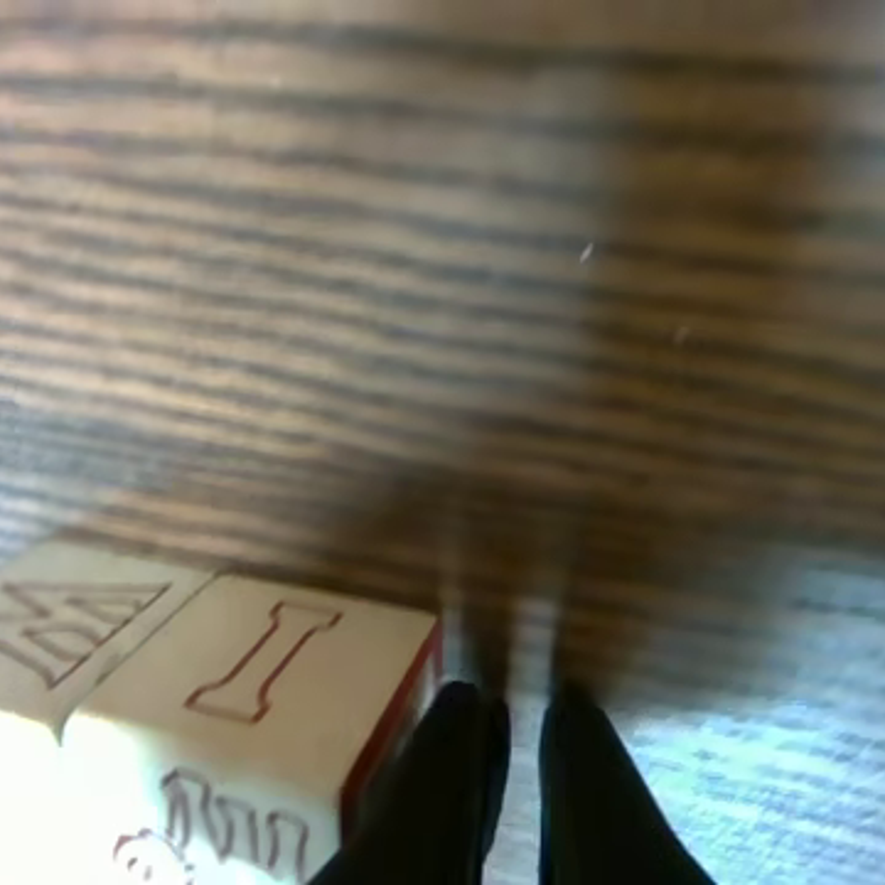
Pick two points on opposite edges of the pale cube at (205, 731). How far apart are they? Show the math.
Actual size ~ 3.4 cm
Edge pixels: (65, 731), (406, 731)
Size in the image = 406 - 65 = 341 px
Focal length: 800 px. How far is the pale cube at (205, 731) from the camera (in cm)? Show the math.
Depth = focal length * actual size / size in the image = 800 * 3.4 / 341 = 8.0 cm
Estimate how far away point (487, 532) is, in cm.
9.2
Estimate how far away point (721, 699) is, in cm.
9.2
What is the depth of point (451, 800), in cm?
6.9
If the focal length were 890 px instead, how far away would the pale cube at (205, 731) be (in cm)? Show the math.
Depth = focal length * actual size / size in the image = 890 * 3.4 / 341 = 8.9 cm
